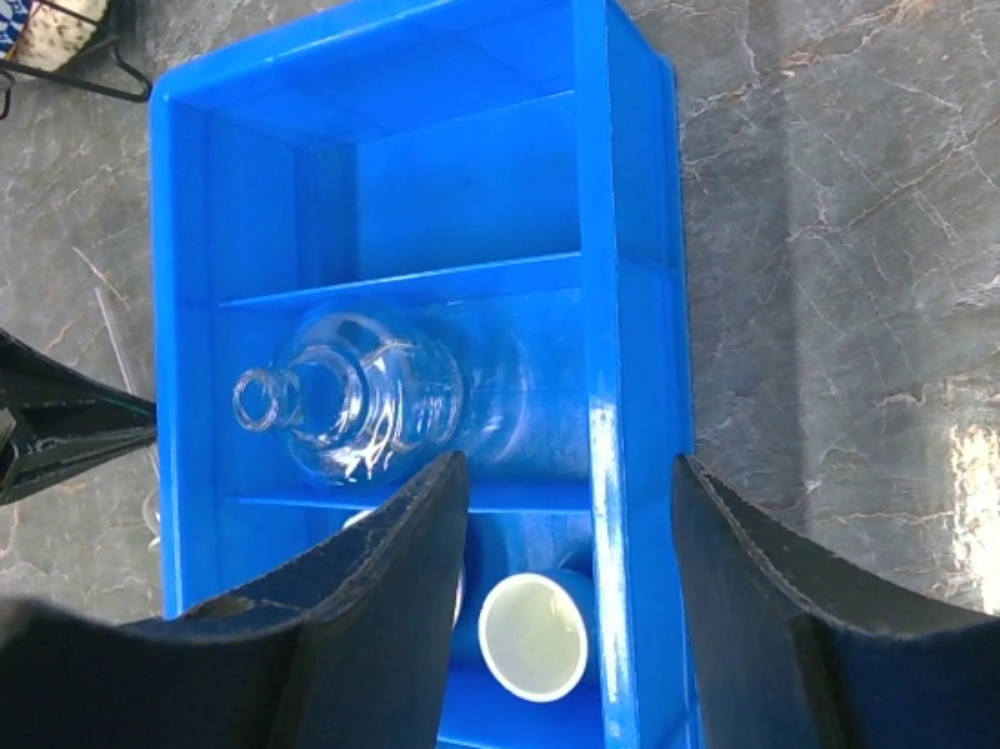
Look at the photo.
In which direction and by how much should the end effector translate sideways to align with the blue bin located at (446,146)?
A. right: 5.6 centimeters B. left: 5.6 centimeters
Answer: B.
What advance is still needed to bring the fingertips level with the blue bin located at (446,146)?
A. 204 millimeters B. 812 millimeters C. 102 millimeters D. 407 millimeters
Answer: A.
